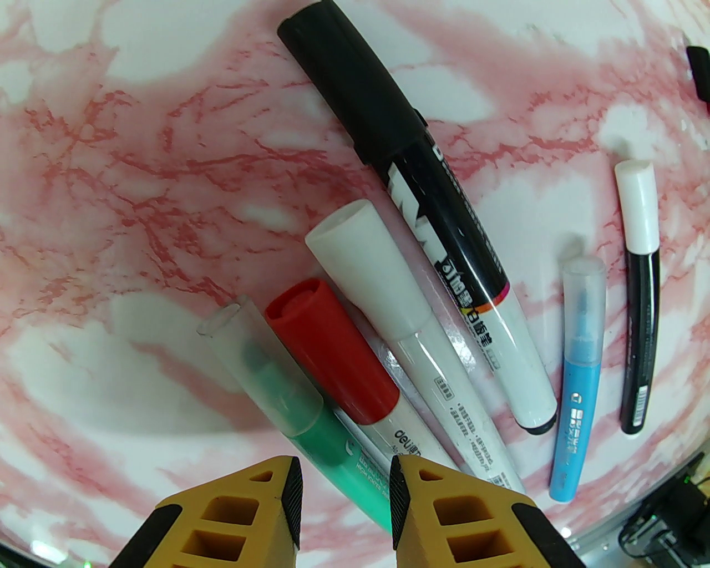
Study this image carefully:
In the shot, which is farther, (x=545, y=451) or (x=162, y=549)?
(x=545, y=451)

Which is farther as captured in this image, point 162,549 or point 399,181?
point 399,181

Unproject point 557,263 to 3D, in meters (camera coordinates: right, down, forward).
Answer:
(0.068, -0.007, 0.106)

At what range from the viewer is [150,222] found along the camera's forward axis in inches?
3.18

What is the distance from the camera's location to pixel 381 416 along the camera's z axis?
91 millimetres

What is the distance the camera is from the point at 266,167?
0.08 metres

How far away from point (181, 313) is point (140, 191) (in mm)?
33

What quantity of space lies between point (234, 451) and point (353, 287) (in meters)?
0.07

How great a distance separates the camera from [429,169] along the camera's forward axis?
0.07 meters

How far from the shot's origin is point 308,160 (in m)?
0.08

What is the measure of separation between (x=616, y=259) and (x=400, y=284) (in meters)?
0.10

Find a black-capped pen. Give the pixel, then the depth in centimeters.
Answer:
[388,167], 7.7 centimeters

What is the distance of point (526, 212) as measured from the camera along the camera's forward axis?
9.8 centimetres

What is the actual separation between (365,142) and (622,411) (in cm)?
17.7

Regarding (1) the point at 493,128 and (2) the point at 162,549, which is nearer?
(2) the point at 162,549

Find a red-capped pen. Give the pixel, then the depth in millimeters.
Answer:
[327,350], 83 millimeters

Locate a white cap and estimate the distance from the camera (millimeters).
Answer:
(638, 222), 96 millimeters

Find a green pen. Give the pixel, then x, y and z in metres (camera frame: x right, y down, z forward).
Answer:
[266,366], at (-0.018, 0.019, 0.084)

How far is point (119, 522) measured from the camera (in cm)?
11.0

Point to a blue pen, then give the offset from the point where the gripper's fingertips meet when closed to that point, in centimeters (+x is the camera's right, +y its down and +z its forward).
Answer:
(579, 355), offset (8.6, -2.2, 1.6)

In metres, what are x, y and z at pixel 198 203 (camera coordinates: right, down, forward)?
(-0.034, -0.019, 0.082)

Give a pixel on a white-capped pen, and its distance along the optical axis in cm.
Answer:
(377, 289), 8.2 cm

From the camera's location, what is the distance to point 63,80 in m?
0.06
